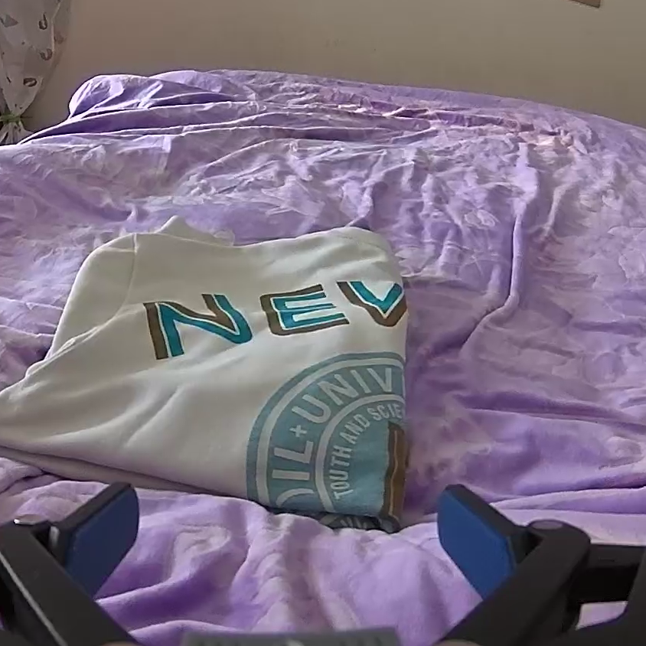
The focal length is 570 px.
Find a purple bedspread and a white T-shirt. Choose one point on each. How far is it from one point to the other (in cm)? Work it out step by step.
Purple bedspread: at (635, 340), depth ~ 45.8 cm
White T-shirt: at (202, 363), depth ~ 35.2 cm
Offset across the image ~ 37.0 cm
Depth offset = 45.8 - 35.2 = 10.6 cm
Distance = sqrt(offset across the image**2 + depth offset**2) = sqrt(37.0**2 + 10.6**2) = 38.5 cm
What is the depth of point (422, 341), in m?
0.435
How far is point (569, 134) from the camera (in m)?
1.018
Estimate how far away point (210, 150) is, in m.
0.760
